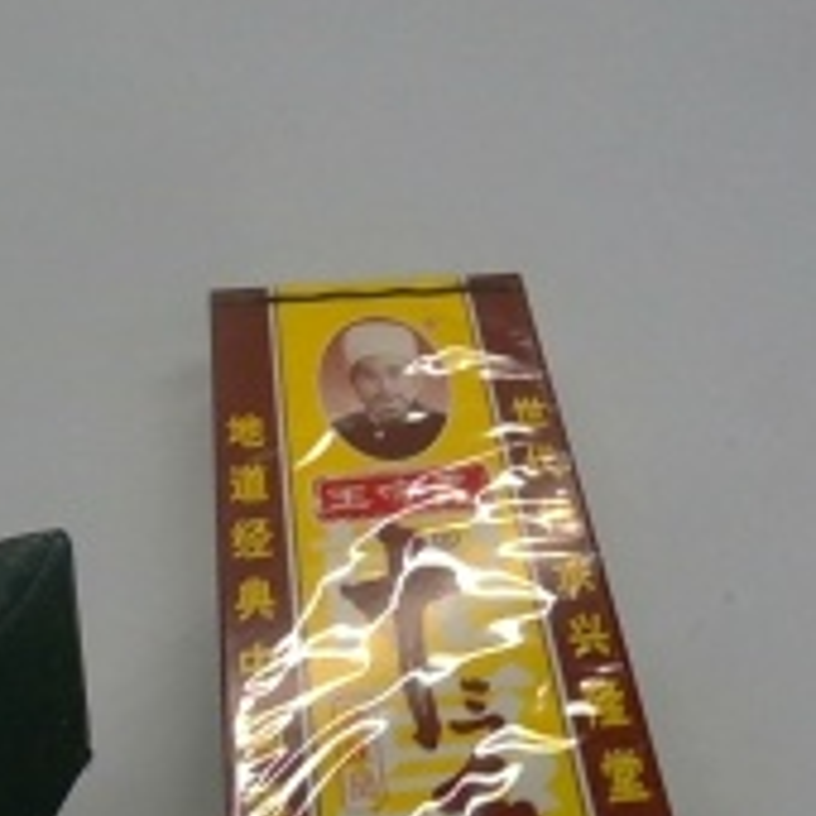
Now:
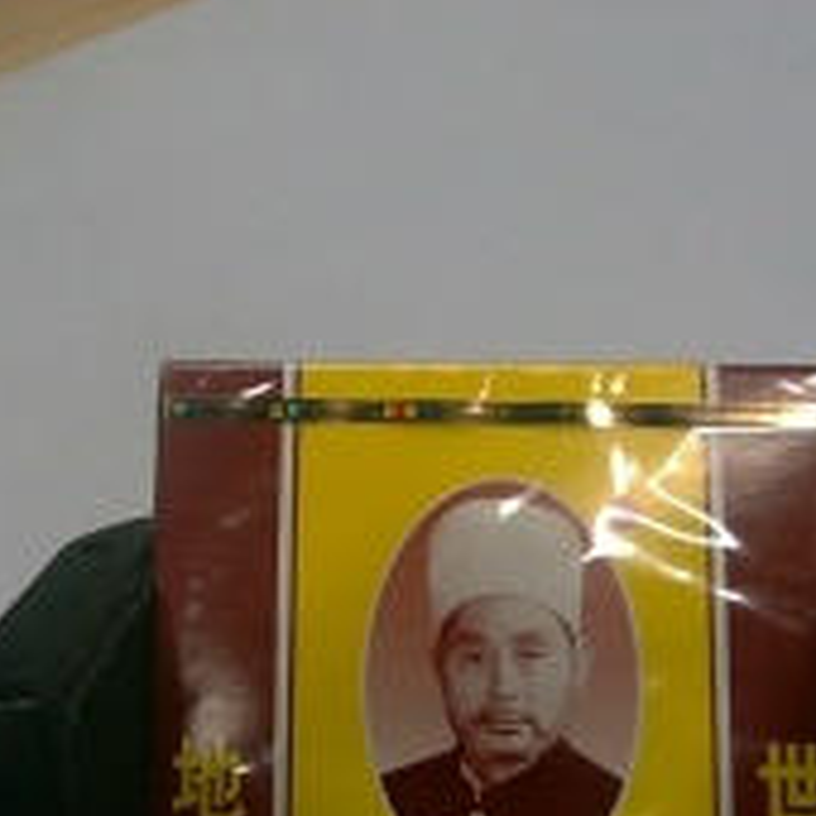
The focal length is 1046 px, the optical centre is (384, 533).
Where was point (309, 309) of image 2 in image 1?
[241, 86]
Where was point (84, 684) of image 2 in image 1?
on the gripper
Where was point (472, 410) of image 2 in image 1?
moved
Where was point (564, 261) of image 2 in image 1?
[501, 57]
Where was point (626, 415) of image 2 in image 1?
moved
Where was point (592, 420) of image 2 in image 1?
moved
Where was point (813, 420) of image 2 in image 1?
moved
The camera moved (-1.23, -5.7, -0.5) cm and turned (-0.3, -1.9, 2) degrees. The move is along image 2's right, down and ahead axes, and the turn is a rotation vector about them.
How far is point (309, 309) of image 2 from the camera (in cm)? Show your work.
In image 1: (241, 86)
Lens distortion: small
Corrected for the turn = (241, 86) rotated by (0.3, 1.9, -2) degrees = (260, 86)
Disparity in y = 86 - 309 = -223 px
Pixels from centre = 86 - 533 = -447 px
Depth = (focal length * move down - pixels from centre * move ahead) / disparity = (1046 * (-5.7) - (-447) * (-0.5)) / (-223) = (-5962.2 - 223.5) / (-223) = -6185.7 / (-223) = 27.7 cm
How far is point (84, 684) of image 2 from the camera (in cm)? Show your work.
In image 1: it moves with the camera, so can't triangulate
Estimated depth ≈ 7.2 cm
